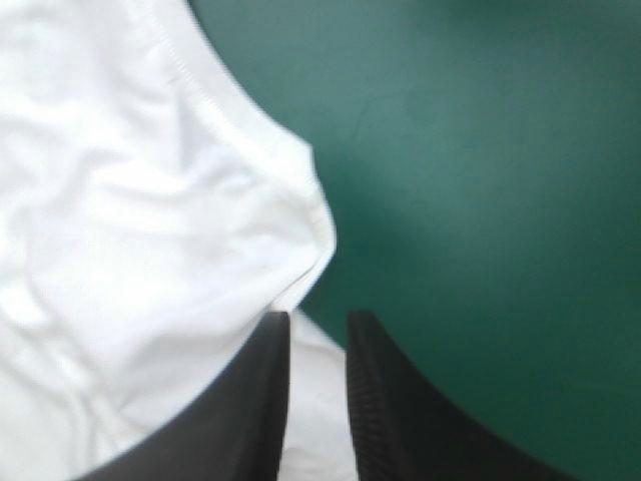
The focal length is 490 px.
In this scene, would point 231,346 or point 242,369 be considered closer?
point 242,369

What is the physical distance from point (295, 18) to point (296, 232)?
99 millimetres

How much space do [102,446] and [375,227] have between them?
17.5 centimetres

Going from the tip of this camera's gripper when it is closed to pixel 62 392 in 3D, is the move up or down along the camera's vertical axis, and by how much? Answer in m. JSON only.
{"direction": "down", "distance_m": 0.058}

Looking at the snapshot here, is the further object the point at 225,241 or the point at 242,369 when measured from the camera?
the point at 225,241

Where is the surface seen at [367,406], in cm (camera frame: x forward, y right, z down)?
(8.7, 0.9, 3.3)

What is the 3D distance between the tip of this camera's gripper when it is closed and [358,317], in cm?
1.5

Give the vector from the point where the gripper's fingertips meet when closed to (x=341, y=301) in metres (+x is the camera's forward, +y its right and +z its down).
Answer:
(0.119, 0.010, 0.010)

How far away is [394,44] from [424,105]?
0.030 metres

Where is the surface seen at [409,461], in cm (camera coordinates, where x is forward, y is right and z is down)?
(6.2, 1.1, 3.0)

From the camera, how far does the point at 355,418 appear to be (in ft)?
0.336

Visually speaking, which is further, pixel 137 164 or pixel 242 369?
pixel 137 164

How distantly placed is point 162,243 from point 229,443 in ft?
0.605

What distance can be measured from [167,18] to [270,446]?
20.5cm

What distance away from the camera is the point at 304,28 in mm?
227

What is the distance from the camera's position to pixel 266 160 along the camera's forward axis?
0.232 m

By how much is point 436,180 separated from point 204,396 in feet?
0.562

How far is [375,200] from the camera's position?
0.231m

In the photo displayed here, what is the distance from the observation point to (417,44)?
222 mm

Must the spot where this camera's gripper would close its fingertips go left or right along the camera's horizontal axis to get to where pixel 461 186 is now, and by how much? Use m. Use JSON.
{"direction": "right", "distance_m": 0.065}

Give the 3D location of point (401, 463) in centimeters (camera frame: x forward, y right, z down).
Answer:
(6.1, 1.0, 3.0)

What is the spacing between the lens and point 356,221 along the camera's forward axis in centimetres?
23.3

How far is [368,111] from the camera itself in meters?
0.228

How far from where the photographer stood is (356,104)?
0.228 m

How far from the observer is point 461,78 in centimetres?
22.2
